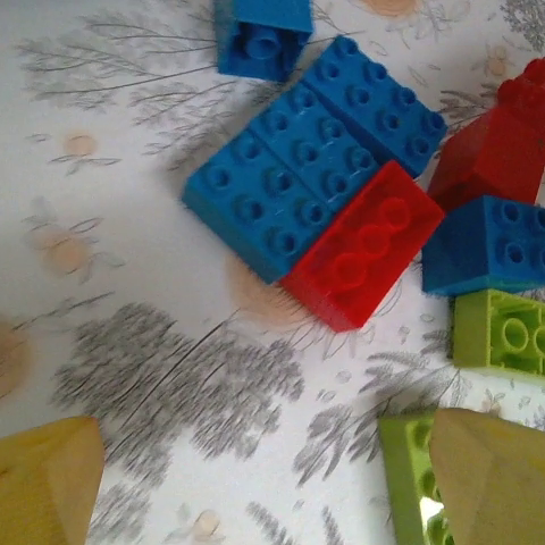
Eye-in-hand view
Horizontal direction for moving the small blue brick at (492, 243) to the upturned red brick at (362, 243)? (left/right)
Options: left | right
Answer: left
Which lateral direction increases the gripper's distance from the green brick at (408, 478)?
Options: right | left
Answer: left
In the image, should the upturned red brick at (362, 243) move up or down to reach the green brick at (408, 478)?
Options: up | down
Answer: down
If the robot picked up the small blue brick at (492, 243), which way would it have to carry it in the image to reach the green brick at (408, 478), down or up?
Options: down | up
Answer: down
